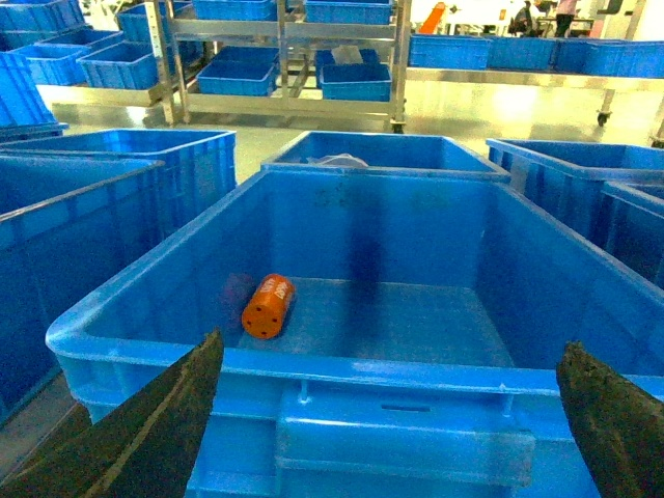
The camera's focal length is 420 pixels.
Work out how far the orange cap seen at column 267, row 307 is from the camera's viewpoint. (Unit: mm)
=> 446 mm.
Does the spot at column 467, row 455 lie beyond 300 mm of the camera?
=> No.
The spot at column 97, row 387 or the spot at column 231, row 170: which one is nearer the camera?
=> The spot at column 97, row 387.
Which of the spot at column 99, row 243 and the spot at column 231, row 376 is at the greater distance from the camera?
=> The spot at column 99, row 243.
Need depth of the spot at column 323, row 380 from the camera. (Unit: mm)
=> 163 mm.
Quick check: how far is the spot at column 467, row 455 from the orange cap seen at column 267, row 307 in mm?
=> 306 mm.
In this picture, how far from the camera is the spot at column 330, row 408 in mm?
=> 173 mm.
